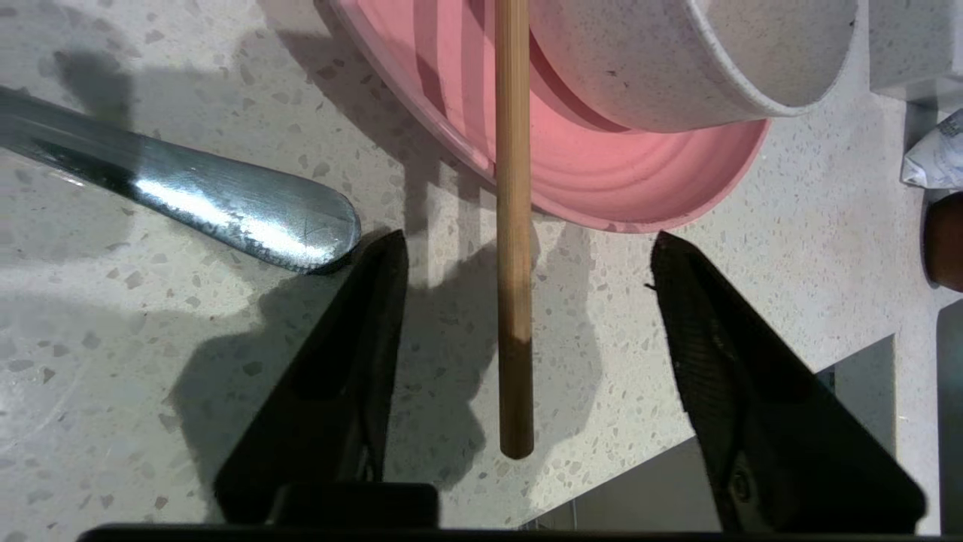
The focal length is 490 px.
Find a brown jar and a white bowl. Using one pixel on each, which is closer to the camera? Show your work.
Brown jar: pixel (944, 215), depth ≈ 37.0 cm
White bowl: pixel (677, 65), depth ≈ 11.4 cm
Depths: 11.4 < 37.0
Answer: white bowl
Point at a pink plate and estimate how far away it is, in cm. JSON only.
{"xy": [623, 179], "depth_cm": 16.9}
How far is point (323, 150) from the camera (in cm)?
12.0
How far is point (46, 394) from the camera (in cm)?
9.1
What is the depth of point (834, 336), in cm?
28.8
